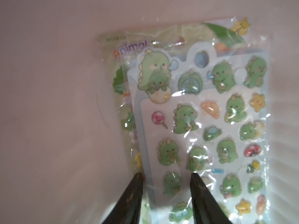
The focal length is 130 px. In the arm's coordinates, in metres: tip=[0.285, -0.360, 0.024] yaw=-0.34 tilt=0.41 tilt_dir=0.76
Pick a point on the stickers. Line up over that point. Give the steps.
Stickers: pixel (210, 124)
Spot straight below the gripper: (164, 176)
Error right in the image ≈ 0.035 m
Error up in the image ≈ 0.038 m
Image right, in the arm's axes = (cos(yaw), sin(yaw)) = (cos(-0.34), sin(-0.34)) = (0.943, -0.333)
Image up, in the arm's axes = (-sin(yaw), cos(yaw)) = (0.333, 0.943)
Move = error right × image right + error up × image up = 0.035 × (0.943, -0.333) + 0.038 × (0.333, 0.943) = (0.046, 0.024) m
Goal = tip + move = (0.285, -0.360) + (0.046, 0.024) = (0.331, -0.336) m
Length of the move = √(0.046² + 0.024²) = 0.052 m
Lined up already (within 0.02 m)? 0.052 ≥ 0.02, so no
